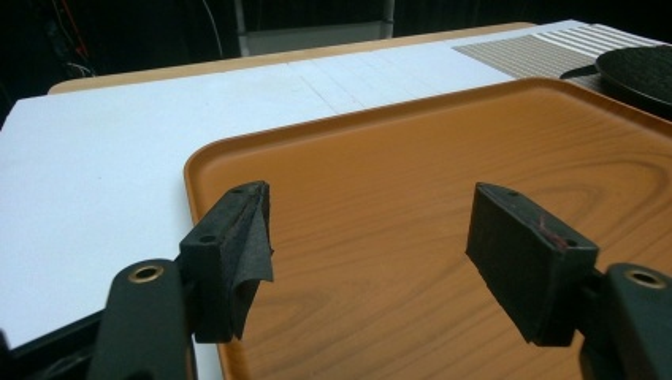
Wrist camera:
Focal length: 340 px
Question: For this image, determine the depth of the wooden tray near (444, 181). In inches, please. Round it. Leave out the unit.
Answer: 9

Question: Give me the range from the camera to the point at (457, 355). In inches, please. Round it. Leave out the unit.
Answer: 6

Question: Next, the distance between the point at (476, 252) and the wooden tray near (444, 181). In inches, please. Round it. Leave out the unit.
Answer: 6

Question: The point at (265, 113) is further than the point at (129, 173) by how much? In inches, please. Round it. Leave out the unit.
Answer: 3

